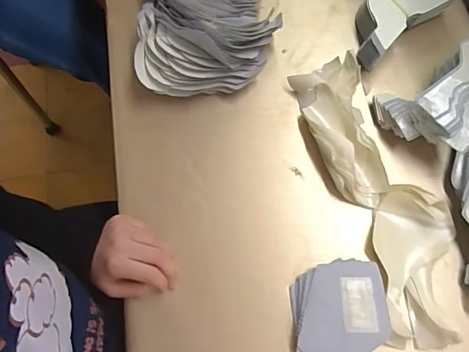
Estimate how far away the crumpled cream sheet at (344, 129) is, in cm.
53.0
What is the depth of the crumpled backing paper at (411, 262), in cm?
47.5
